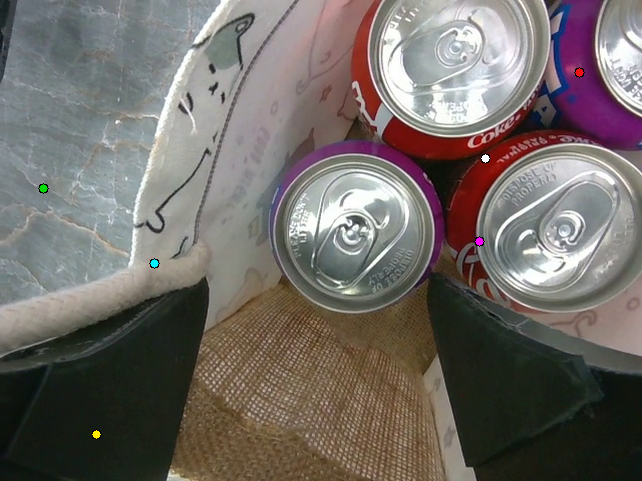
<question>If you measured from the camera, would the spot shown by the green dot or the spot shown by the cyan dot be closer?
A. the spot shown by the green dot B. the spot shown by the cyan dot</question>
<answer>B. the spot shown by the cyan dot</answer>
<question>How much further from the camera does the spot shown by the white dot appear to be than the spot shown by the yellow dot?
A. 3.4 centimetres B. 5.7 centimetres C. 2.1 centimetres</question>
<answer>B. 5.7 centimetres</answer>
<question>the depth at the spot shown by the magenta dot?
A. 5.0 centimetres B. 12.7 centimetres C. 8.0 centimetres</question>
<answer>B. 12.7 centimetres</answer>
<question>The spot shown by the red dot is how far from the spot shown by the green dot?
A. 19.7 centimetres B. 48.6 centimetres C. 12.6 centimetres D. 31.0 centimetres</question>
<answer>D. 31.0 centimetres</answer>
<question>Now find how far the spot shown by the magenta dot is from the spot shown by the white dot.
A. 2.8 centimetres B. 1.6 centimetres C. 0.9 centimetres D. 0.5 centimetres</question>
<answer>A. 2.8 centimetres</answer>
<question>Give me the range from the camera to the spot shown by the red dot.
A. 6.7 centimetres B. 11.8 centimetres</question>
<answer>B. 11.8 centimetres</answer>
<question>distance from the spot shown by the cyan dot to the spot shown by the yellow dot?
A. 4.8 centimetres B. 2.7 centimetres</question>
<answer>A. 4.8 centimetres</answer>
